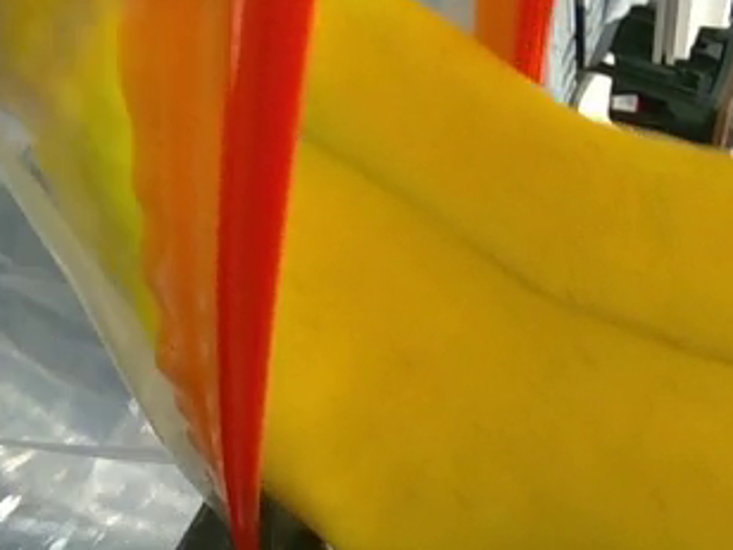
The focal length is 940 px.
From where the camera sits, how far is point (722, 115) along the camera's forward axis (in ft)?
10.351

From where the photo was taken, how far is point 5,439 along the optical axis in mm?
337

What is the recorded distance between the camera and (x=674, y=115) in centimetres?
350.1

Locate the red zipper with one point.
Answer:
(255, 275)

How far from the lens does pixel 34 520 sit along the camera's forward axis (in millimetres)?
372

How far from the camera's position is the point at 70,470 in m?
0.364

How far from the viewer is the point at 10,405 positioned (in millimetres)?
332

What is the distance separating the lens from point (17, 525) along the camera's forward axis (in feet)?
1.205
